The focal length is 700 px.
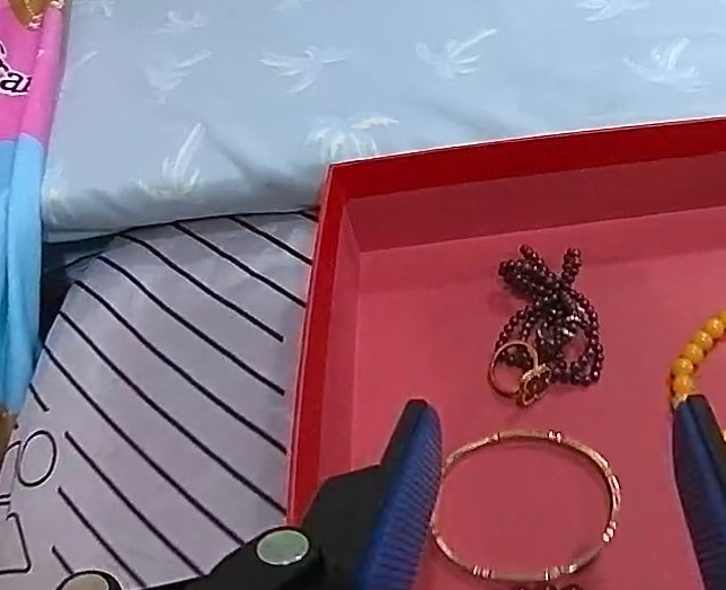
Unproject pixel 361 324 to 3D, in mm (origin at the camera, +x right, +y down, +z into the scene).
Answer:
(-1, 12, 277)

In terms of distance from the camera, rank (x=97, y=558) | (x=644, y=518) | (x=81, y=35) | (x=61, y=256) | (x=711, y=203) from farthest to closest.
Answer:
(x=81, y=35), (x=61, y=256), (x=711, y=203), (x=97, y=558), (x=644, y=518)

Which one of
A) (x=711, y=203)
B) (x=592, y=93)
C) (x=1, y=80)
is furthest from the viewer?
(x=1, y=80)

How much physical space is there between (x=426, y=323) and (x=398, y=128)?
0.089m

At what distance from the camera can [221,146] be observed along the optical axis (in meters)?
0.315

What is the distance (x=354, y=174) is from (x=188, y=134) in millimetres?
103

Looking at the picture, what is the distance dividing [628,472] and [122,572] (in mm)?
183

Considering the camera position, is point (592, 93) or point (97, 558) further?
point (592, 93)

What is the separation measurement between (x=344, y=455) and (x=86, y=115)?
0.255m

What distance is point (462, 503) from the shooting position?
0.219 meters

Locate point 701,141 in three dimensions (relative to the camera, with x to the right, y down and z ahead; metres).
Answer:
(0.133, -0.061, 0.246)

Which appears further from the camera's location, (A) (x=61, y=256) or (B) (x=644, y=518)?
(A) (x=61, y=256)

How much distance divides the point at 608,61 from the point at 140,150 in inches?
9.26

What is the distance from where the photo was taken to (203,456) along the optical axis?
0.256m

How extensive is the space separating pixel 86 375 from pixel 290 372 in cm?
10.0

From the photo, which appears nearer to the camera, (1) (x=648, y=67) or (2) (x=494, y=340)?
(2) (x=494, y=340)

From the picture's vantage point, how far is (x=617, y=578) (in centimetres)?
18.8

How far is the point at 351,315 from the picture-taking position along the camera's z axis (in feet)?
0.893

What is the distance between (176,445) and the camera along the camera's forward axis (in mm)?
263

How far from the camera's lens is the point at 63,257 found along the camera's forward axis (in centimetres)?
35.5

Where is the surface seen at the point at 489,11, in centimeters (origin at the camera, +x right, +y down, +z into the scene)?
(6.4, -15.4, 35.2)

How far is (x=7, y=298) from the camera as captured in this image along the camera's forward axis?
323 mm

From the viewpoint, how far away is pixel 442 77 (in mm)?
320
